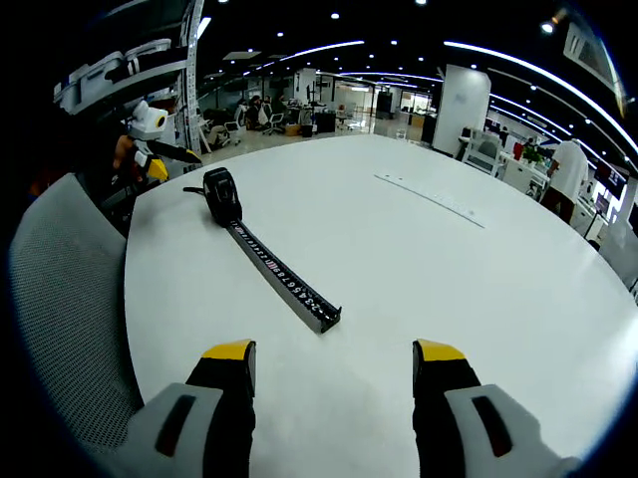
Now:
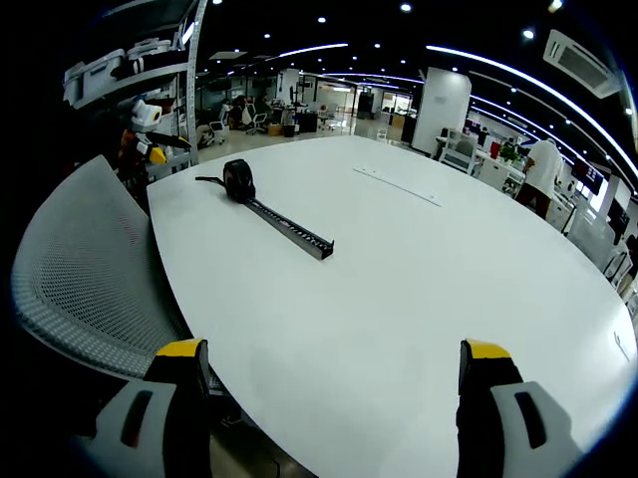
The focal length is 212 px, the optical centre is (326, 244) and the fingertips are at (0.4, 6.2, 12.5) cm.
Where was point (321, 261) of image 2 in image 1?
[319, 335]
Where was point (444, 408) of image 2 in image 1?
out of view
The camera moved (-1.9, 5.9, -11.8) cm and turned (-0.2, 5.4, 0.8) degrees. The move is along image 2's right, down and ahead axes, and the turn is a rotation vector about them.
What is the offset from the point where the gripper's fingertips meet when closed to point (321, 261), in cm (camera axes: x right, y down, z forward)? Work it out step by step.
Same point in image 1: (319, 335)
Lens distortion: small
With the camera's turn undone = (319, 335) rotated by (0.2, -5.4, -0.8) degrees = (300, 335)
Parallax in y = 335 − 261 = 74 px
Pixels from centre = 335 − 244 = 91 px
Depth = (focal length × move down − pixels from centre × move ahead) ÷ parallax = (212 × 5.9 − 91 × (-11.8)) ÷ 74 = (1250.8 − (-1073.8)) ÷ 74 = 2324.6 ÷ 74 = 31.4 cm
Right of the camera = (x − centre x) × depth ÷ focal length = (321 − 326) × 31.4 ÷ 212 = -0.7 cm
Down from the camera = (y − centre y) × depth ÷ focal length = (261 − 244) × 31.4 ÷ 212 = 2.5 cm
From the fingertips = (right, down, depth) − fingertips = (-0.7, 2.5, 31.4) − (0.4, 6.2, 12.5) = (-1.1, -3.7, 18.9) cm
Is that point where the fingertips would close? no
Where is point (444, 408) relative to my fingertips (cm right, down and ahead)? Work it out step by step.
Same point in image 1: out of view, so can't triangulate
Depth by eye ≈ 14.9 cm
Right of the camera ≈ 12.7 cm
Down from the camera ≈ 17.7 cm
From the fingertips = (right, down, depth) − fingertips = (12.7, 17.7, 14.9) − (0.4, 6.2, 12.5) = (12.3, 11.5, 2.4) cm
Is that point where the fingertips would close? no
